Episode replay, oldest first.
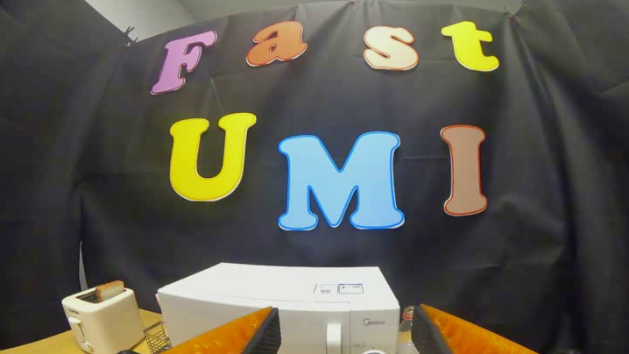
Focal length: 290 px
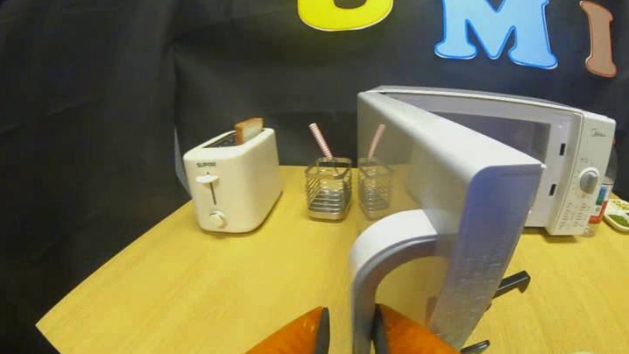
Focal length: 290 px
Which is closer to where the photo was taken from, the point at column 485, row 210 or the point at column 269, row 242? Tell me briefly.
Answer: The point at column 485, row 210, I think.
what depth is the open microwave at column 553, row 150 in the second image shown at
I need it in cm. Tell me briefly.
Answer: 32.2 centimeters or so.
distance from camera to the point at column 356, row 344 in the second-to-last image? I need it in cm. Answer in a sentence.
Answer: It's roughly 34.4 centimeters from the lens.
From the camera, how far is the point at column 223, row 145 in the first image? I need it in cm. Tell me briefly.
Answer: Around 87.1 centimeters.
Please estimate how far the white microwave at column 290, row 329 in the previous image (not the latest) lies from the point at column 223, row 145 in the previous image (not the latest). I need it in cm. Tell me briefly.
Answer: 67.7 centimeters or so.
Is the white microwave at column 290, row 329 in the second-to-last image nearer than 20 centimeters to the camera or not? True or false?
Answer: False.
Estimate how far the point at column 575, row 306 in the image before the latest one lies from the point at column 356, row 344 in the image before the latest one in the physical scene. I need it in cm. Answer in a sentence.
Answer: They're about 69.6 centimeters apart.
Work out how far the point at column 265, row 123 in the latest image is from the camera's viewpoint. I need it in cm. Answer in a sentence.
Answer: The depth is 86.8 centimeters.
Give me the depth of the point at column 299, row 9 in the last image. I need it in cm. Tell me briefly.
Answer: 71.2 centimeters.
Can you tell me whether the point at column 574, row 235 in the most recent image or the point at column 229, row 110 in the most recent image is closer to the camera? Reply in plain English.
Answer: Closer: the point at column 574, row 235 in the most recent image
